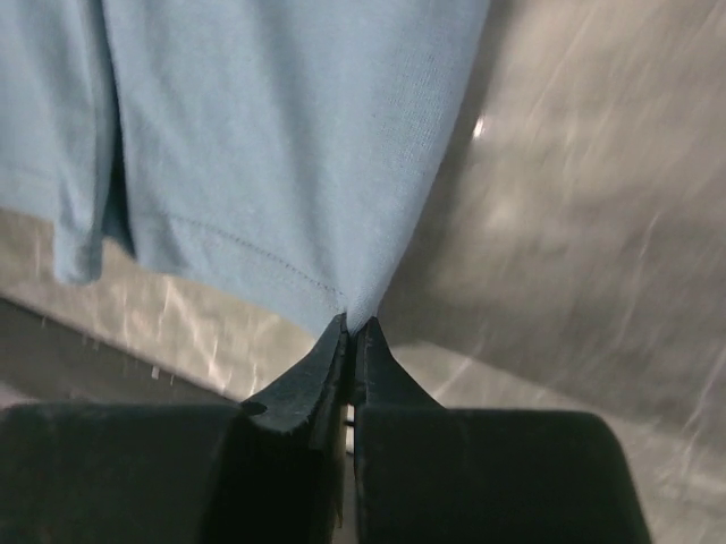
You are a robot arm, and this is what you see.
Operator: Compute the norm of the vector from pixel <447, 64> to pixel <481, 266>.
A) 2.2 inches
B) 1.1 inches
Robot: A)
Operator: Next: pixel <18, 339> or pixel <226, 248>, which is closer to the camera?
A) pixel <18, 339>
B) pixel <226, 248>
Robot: B)
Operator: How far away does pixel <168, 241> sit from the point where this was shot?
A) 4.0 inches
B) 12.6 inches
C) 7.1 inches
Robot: C)
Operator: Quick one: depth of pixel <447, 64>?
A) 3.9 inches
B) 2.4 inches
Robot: A)
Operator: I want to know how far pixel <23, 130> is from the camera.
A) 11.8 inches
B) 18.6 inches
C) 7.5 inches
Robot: C)
